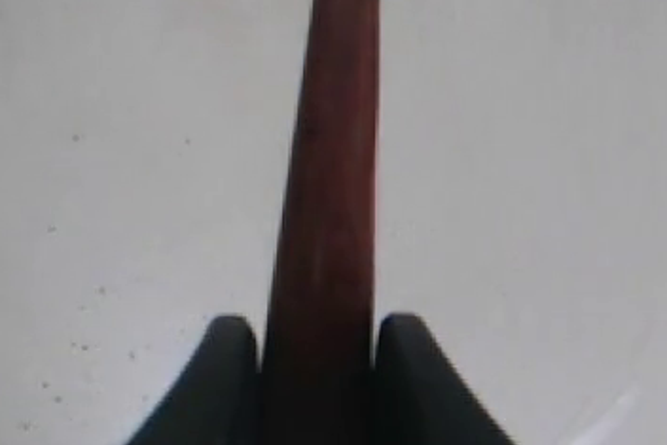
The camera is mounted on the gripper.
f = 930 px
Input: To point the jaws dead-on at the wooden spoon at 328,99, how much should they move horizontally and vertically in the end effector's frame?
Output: 0.002 meters to the right, 0.037 meters up
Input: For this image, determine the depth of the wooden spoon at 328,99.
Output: ~0.112 meters
